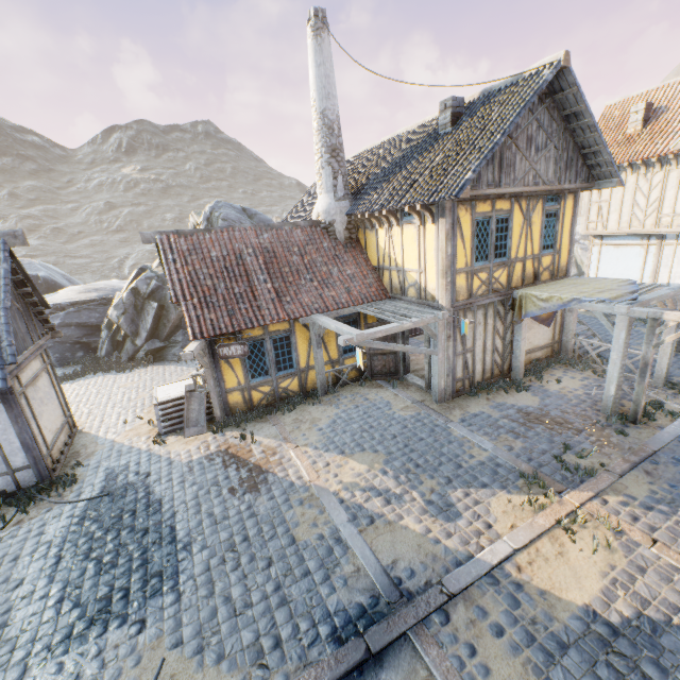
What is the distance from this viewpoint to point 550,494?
6.60 meters

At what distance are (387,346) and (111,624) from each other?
24.4 ft

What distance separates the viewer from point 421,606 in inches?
197

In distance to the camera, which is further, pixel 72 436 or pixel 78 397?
pixel 78 397

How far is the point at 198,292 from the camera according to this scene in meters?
9.94

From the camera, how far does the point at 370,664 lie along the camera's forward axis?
4.46 metres

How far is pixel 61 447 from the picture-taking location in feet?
31.6

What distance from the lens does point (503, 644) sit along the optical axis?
4.51 m

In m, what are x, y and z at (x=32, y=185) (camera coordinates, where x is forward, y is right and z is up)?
(67.94, -61.46, 30.89)

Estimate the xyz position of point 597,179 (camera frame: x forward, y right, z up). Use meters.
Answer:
(10.90, 8.26, 5.16)

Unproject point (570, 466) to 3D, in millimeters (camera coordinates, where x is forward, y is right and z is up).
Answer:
(7457, 5045, -2785)

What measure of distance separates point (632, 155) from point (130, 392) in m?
23.0

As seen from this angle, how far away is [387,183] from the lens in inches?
444

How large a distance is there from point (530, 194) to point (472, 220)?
2410 millimetres

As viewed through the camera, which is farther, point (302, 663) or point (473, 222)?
point (473, 222)

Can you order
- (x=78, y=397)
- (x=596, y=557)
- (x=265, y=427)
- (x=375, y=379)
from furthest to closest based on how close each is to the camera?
(x=78, y=397) → (x=375, y=379) → (x=265, y=427) → (x=596, y=557)

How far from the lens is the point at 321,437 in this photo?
9430 millimetres

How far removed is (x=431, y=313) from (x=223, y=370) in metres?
6.37

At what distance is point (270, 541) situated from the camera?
638cm

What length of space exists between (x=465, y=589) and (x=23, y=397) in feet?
34.0

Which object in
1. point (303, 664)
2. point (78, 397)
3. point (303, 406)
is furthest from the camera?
point (78, 397)

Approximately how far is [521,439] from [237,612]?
23.4 ft

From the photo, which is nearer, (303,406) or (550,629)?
(550,629)
